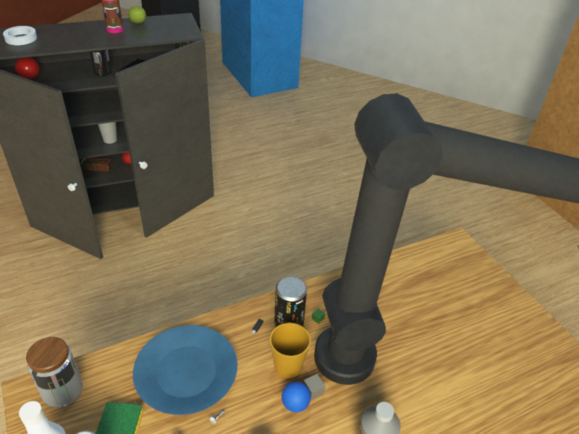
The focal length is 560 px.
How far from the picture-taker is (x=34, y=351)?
39.94 inches

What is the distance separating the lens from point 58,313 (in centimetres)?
205.2

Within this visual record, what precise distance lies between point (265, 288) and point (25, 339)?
2.863 ft

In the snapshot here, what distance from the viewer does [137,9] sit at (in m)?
2.118

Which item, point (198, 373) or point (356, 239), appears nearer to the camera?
point (356, 239)

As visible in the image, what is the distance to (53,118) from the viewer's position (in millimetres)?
1848

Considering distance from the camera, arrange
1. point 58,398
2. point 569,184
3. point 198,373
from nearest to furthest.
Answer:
point 569,184
point 58,398
point 198,373

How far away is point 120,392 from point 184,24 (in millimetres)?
1529

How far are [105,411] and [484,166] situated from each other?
80.2 cm

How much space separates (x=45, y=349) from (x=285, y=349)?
462 millimetres

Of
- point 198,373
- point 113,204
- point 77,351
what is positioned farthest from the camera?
point 113,204

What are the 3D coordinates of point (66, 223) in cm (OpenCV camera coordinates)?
(-88.5, 2.4, 221.7)

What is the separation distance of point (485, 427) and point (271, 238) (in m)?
1.427

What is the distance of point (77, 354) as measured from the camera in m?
1.927

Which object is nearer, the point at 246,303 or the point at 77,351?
the point at 246,303

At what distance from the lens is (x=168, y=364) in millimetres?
1151

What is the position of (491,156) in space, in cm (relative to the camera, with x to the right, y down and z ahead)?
(30.5, -9.1, 84.3)

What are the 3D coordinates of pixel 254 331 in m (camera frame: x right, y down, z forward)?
(-0.077, 0.251, 1.222)

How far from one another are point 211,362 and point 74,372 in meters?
0.267

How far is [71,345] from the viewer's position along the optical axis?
1.952 m

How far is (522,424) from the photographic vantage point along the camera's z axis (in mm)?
1091

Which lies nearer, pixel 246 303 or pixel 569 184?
pixel 569 184

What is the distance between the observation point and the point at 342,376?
3.667 ft
